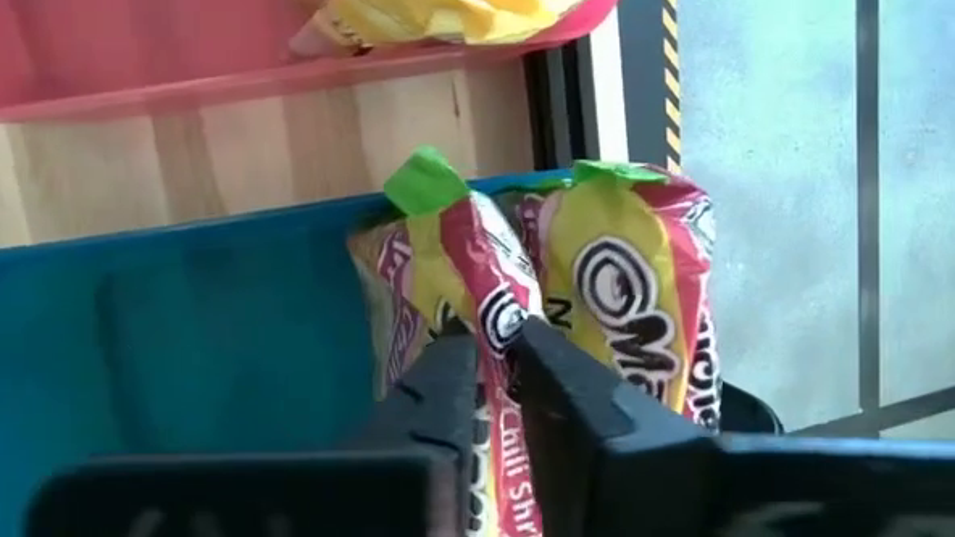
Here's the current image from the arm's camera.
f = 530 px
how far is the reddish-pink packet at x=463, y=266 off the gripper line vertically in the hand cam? 1.4 centimeters up
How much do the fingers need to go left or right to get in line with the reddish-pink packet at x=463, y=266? 0.8 centimeters to the left
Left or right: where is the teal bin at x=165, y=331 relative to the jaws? left
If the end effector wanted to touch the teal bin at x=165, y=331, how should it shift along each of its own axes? 11.2 centimeters to the left, 3.7 centimeters down, 6.8 centimeters forward
